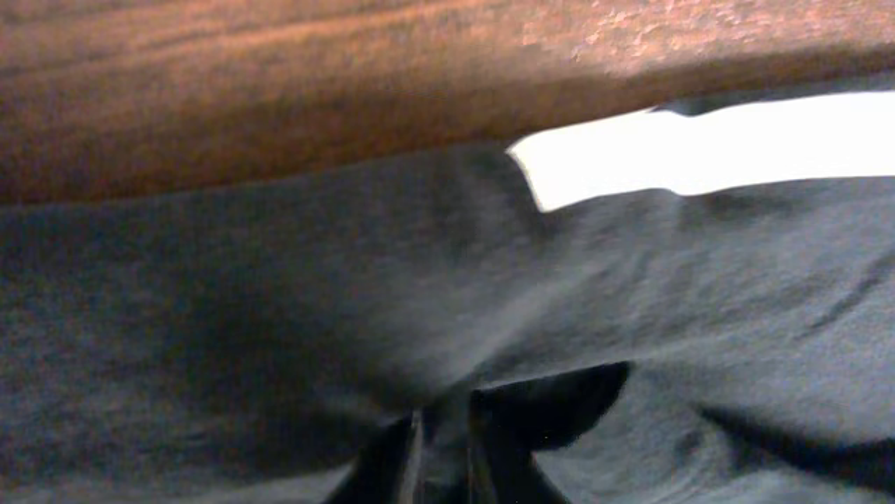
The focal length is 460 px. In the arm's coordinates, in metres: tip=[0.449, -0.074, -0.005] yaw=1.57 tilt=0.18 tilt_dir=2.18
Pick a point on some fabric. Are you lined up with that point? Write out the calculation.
Fabric: pixel (355, 335)
Spot straight below the gripper: (445, 407)
Gap right in the picture ≈ -0.018 m
Gap up in the picture ≈ 0.019 m
Picture right, in the arm's axes = (cos(yaw), sin(yaw)) = (cos(1.57), sin(1.57)) = (0.001, 1.000)
Picture up, in the arm's axes = (-sin(yaw), cos(yaw)) = (-1.000, 0.001)
Move = gap right * picture right + gap up * picture up = -0.018 * (0.001, 1.000) + 0.019 * (-1.000, 0.001) = (-0.019, -0.018) m
Goal = tip + move = (0.449, -0.074) + (-0.019, -0.018) = (0.430, -0.092) m
Distance to move = sqrt((-0.019)^2 + (-0.018)^2) = 0.026 m
Lined up (within 0.02 m)? 0.026 >= 0.02, so no
